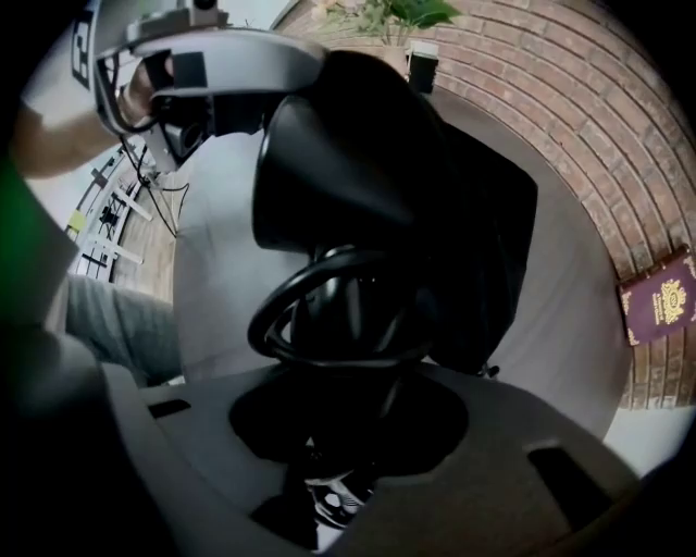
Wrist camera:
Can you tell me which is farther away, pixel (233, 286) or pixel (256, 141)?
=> pixel (256, 141)
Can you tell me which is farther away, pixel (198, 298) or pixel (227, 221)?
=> pixel (227, 221)
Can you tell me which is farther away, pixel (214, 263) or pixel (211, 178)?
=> pixel (211, 178)
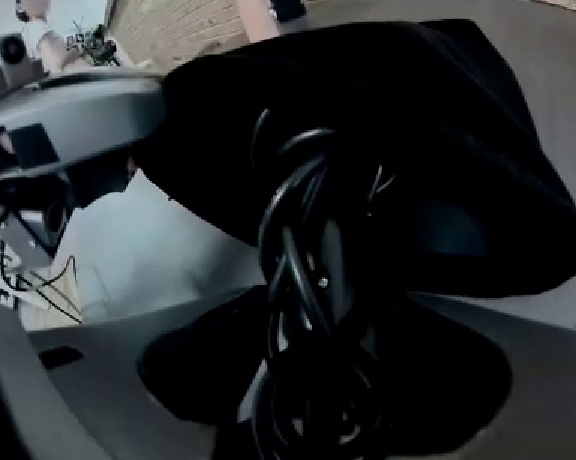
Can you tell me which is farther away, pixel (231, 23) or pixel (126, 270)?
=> pixel (231, 23)
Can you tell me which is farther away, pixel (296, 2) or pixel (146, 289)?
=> pixel (296, 2)
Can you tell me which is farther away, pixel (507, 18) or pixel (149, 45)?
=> pixel (149, 45)
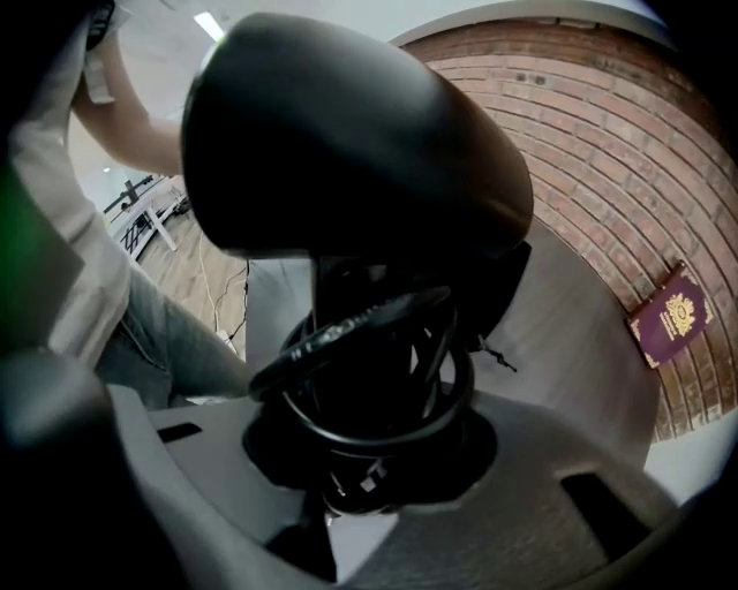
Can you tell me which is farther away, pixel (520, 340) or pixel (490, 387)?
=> pixel (520, 340)
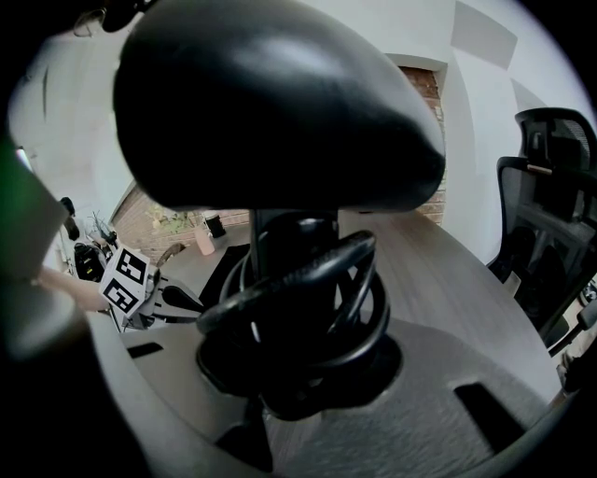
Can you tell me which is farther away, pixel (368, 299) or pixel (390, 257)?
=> pixel (390, 257)
